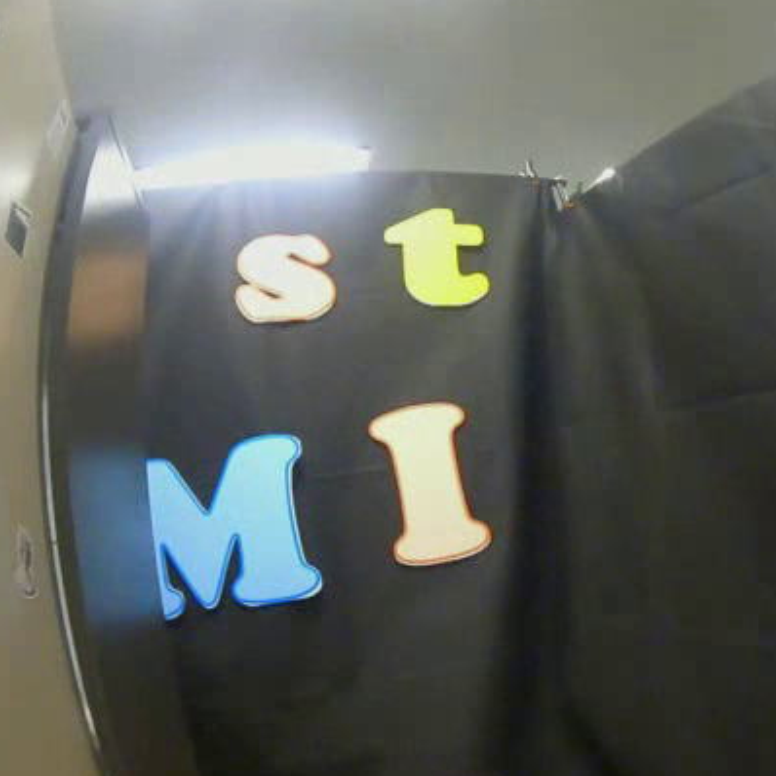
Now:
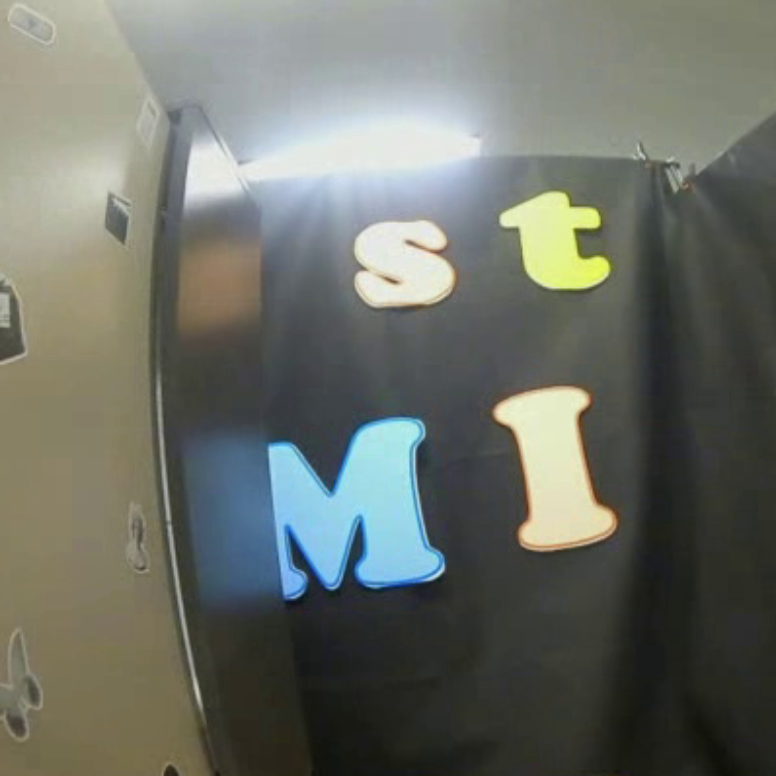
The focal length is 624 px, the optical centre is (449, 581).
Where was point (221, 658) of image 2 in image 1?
[109, 681]
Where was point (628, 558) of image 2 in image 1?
[503, 571]
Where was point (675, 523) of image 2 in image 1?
[548, 536]
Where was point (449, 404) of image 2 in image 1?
[325, 420]
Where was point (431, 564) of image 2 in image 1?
[309, 581]
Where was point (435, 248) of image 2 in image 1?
[318, 263]
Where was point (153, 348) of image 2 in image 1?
[41, 364]
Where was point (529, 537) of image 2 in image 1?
[404, 552]
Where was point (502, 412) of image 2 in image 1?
[377, 428]
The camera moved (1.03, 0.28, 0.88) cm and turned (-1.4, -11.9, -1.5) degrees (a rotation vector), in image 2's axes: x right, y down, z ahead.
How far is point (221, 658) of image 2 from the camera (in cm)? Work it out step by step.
In image 1: (109, 681)
Lens distortion: too large to triangulate
Depth by eye: about 46.3 cm
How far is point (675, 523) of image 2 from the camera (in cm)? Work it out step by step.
In image 1: (548, 536)
Lens distortion: too large to triangulate
Depth by eye: about 102.9 cm
